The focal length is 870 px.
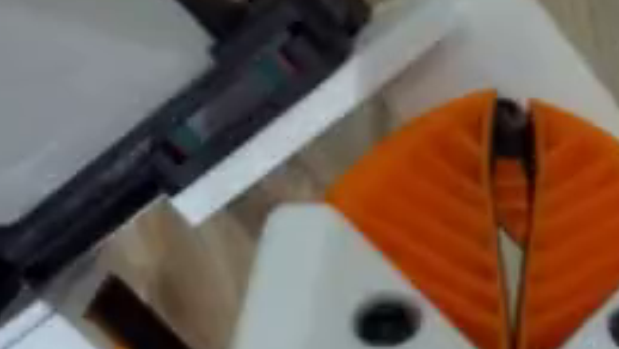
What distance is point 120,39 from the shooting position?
0.503ft

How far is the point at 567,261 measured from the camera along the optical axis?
15.5 centimetres

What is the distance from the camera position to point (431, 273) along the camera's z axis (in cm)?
15.3

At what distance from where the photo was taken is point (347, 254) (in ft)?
0.50

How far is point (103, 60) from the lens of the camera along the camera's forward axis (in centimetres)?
15.5

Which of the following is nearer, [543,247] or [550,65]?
[543,247]

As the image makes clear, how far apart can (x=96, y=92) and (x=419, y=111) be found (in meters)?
0.07

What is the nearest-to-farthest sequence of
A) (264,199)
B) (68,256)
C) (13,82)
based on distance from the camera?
(13,82) < (68,256) < (264,199)

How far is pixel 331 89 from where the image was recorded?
0.18 m

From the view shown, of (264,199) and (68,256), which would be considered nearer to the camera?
(68,256)

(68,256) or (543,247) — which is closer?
(543,247)

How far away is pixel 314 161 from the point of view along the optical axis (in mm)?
394

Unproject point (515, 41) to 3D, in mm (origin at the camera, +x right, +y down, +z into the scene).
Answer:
(44, -28, 182)

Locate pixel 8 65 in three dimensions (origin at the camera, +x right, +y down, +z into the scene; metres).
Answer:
(-0.044, -0.017, 0.141)

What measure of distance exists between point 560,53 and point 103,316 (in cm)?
13.0

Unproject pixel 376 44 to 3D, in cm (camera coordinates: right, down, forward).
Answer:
(1.3, -2.6, 17.5)

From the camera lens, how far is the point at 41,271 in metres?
0.21

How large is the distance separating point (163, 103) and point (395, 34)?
47mm

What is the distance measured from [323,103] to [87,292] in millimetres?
89

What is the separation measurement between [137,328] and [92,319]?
0.01 meters

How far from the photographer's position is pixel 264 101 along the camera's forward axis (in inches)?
7.02

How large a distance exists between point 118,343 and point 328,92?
0.311 ft

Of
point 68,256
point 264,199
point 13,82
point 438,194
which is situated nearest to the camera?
point 13,82
